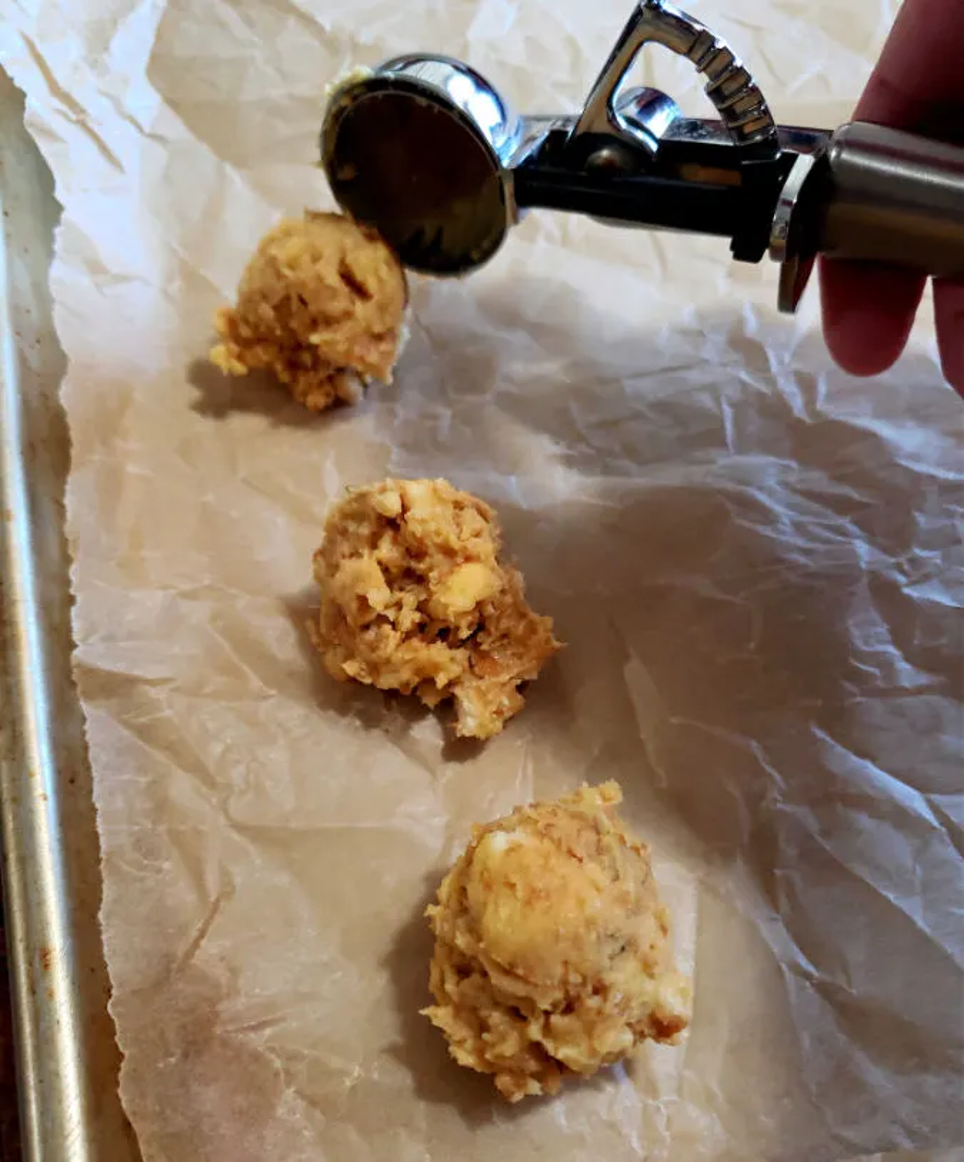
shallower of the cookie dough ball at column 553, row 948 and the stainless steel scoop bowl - The cookie dough ball.
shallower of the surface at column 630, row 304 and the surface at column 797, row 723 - The surface at column 797, row 723.
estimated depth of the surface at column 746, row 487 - 30 centimetres.
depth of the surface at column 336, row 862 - 26 centimetres.
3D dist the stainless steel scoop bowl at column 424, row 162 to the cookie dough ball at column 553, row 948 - 14 centimetres.
